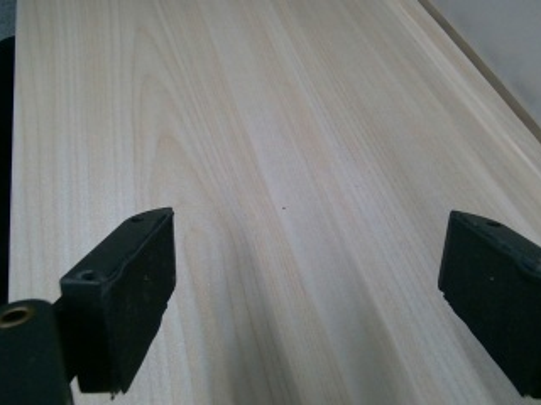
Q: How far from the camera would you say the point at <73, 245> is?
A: around 0.148 m
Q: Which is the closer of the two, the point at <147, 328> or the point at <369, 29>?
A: the point at <147, 328>
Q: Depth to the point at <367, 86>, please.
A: around 0.182 m
